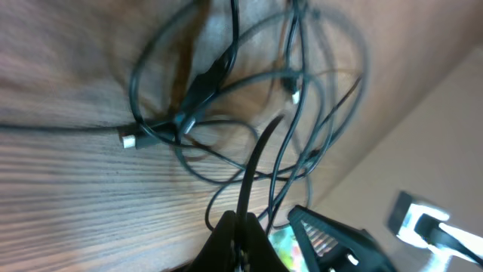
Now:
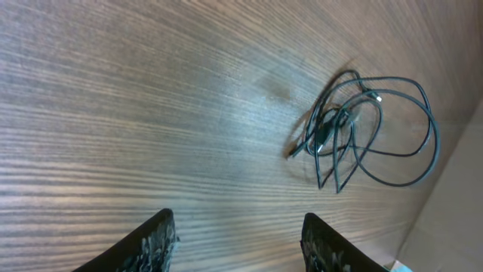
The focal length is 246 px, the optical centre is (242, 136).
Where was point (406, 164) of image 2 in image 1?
[345, 146]
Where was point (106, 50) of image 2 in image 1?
out of view
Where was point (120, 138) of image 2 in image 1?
out of view
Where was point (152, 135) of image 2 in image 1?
out of view
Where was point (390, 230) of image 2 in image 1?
[307, 199]
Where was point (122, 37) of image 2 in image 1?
out of view
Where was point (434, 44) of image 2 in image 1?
[430, 24]
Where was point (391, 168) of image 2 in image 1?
[330, 149]
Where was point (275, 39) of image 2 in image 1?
out of view
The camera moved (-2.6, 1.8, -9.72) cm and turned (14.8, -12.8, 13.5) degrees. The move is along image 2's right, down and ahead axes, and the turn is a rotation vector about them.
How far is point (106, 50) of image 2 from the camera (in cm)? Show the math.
Match in image 1: out of view, so can't triangulate
Estimated depth ≈ 14.2 cm
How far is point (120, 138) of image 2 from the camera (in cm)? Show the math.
Match in image 1: out of view, so can't triangulate
Estimated depth ≈ 16.5 cm
